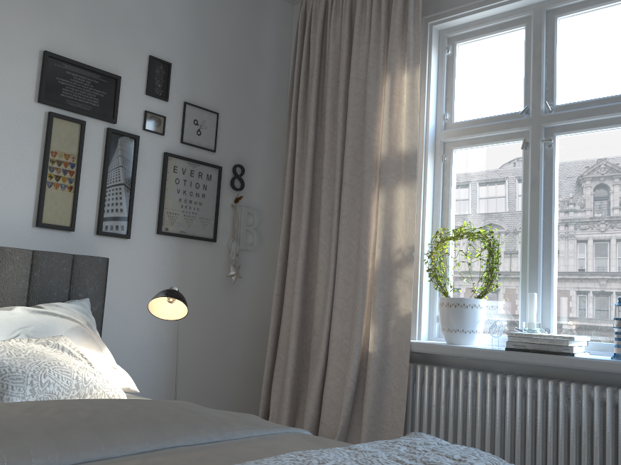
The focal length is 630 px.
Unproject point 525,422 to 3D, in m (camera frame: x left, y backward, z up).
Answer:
(-0.87, -2.53, -0.77)

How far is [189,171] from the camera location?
329 cm

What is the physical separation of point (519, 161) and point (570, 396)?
1.11 m

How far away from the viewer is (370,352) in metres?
2.87

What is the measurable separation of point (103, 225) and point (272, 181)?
1134mm

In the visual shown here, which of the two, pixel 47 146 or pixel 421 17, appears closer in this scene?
pixel 47 146

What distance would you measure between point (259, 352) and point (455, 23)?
208cm

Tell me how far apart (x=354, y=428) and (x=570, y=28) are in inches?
82.2

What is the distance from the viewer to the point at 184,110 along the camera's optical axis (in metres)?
3.28

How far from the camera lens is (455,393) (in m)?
2.72

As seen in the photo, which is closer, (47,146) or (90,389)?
(90,389)

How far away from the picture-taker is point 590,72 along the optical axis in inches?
108

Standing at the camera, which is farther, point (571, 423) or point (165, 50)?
point (165, 50)

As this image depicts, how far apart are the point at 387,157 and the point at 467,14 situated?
829 millimetres

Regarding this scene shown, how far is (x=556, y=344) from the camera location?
95.5 inches

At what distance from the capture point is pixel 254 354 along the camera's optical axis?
3.59 metres

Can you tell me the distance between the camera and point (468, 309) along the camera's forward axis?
9.10 feet

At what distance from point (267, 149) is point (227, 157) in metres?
0.31

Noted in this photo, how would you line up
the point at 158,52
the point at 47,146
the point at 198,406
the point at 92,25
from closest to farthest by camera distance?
1. the point at 198,406
2. the point at 47,146
3. the point at 92,25
4. the point at 158,52

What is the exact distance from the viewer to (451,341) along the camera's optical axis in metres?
2.81

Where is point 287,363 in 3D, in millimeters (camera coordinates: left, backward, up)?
(115, -3119, -648)

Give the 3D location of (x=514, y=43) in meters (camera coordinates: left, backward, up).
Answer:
(-0.98, -3.02, 0.91)

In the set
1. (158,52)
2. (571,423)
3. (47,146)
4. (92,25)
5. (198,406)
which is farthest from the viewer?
(158,52)
